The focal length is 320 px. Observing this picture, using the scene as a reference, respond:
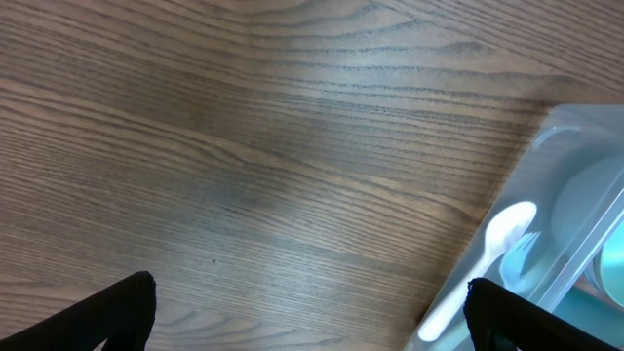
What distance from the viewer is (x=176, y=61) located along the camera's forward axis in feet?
0.72

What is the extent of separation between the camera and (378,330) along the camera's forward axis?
30.7 centimetres

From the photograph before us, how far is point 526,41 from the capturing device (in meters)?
0.23

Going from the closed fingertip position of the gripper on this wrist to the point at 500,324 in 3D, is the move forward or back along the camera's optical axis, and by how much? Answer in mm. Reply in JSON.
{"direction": "back", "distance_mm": 17}

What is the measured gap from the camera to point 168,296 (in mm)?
278

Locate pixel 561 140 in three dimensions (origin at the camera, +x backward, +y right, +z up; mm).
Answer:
(-258, 204, 29)

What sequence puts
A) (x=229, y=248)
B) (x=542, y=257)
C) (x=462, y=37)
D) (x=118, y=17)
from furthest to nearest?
(x=542, y=257) > (x=229, y=248) > (x=462, y=37) > (x=118, y=17)

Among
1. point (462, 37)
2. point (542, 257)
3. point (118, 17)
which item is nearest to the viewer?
point (118, 17)

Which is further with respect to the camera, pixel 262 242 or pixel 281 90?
pixel 262 242

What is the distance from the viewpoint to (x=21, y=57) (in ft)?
0.69

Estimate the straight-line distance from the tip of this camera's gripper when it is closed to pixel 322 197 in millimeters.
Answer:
165

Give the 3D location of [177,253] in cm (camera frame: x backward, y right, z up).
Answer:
(-26.6, -11.4, -6.5)

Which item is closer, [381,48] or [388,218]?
[381,48]

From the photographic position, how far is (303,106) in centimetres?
23.6

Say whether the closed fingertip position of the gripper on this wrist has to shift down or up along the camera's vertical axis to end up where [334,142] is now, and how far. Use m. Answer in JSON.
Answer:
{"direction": "up", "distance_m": 0.060}

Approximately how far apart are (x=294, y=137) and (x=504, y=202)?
190mm

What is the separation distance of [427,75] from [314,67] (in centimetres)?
8.5

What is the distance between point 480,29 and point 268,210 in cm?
21.0

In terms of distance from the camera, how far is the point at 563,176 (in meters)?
0.27

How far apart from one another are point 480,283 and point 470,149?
0.630 ft

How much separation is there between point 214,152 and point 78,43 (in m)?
0.11

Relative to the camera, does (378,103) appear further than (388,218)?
No

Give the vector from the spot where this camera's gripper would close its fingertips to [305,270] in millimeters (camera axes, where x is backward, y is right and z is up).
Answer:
(-185, -6, -49)

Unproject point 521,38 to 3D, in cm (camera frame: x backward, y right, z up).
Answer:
(-23.2, 15.4, 10.2)

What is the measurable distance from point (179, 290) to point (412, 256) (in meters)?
0.21

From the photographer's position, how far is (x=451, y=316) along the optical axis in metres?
0.30

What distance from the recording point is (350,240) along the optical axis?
0.899 feet
